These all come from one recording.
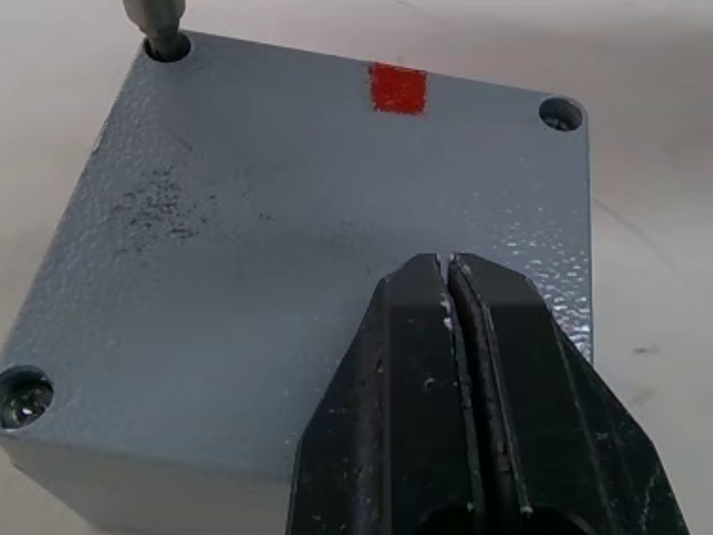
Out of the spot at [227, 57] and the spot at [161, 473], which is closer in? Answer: The spot at [161, 473].
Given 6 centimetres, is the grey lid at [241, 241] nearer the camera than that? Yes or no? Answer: No.
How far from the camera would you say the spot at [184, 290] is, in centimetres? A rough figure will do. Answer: 10 centimetres.
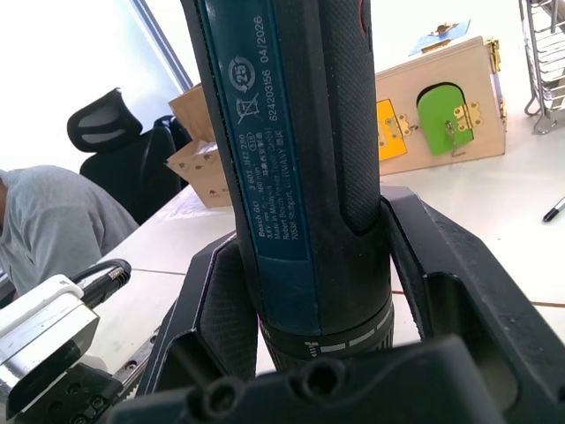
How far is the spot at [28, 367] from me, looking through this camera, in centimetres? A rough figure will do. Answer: 13 centimetres.
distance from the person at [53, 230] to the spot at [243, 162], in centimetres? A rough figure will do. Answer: 96 centimetres.
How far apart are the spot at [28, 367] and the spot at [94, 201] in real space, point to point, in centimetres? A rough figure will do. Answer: 89 centimetres.
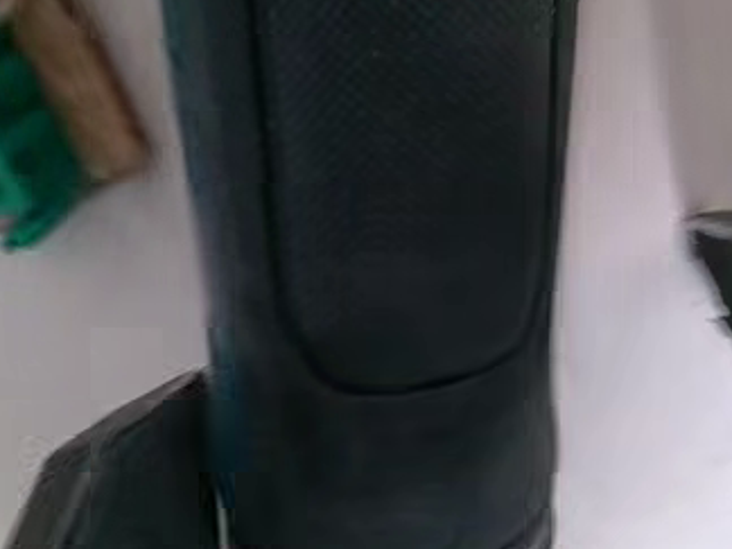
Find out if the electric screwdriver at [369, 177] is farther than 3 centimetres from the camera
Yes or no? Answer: Yes.
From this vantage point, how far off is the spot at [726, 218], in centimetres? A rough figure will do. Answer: 9 centimetres.
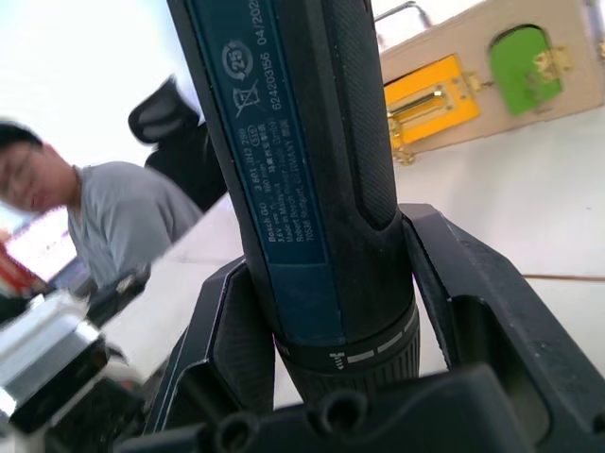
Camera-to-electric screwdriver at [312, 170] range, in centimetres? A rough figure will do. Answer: 6 centimetres.
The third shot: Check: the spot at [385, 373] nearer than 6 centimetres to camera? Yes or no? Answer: No.
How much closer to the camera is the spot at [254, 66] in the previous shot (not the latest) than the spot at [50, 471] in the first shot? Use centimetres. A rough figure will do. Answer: 3 centimetres.
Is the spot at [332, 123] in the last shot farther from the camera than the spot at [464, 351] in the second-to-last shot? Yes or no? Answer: No.
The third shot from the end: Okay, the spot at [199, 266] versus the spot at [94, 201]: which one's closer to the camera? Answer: The spot at [199, 266].
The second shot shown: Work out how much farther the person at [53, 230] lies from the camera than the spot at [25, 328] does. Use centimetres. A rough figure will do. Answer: 71 centimetres.
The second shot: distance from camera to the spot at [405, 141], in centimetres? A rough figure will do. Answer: 39 centimetres.
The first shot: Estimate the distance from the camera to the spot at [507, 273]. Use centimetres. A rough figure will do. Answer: 9 centimetres.
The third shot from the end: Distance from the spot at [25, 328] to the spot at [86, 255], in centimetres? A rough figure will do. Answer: 84 centimetres.
